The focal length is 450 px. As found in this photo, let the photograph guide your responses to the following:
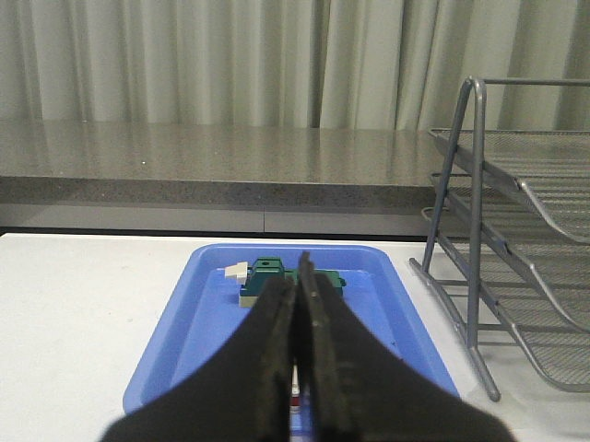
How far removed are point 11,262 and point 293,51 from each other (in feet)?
2.679

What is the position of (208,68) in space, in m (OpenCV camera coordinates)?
(-0.226, -0.343, 1.177)

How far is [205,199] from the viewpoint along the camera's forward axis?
717 millimetres

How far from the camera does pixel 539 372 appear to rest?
359 mm

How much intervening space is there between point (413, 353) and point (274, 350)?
38.6cm

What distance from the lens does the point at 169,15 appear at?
1.176 m

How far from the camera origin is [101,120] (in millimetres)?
1239

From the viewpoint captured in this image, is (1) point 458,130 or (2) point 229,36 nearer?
(1) point 458,130

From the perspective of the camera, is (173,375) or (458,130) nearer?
(173,375)

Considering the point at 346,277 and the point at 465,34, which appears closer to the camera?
the point at 346,277

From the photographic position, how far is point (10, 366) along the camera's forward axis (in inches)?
16.69

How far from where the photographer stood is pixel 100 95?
3.988 feet

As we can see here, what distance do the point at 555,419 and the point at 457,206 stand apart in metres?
0.218

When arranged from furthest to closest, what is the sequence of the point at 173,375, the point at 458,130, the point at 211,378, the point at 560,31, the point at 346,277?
1. the point at 560,31
2. the point at 346,277
3. the point at 458,130
4. the point at 173,375
5. the point at 211,378

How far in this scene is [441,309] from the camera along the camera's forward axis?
53.9 cm

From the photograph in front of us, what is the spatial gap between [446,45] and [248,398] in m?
1.243

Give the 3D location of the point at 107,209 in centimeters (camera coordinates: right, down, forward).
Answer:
(-30.0, 1.4, 72.4)

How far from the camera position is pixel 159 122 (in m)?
1.249

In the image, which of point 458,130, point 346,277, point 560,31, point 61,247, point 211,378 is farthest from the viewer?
point 560,31

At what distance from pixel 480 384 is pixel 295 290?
37.7 cm

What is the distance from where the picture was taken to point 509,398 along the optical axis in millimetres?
403

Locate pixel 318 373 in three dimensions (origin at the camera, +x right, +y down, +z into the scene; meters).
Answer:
(0.004, 0.028, 0.074)

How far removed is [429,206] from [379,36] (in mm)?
589
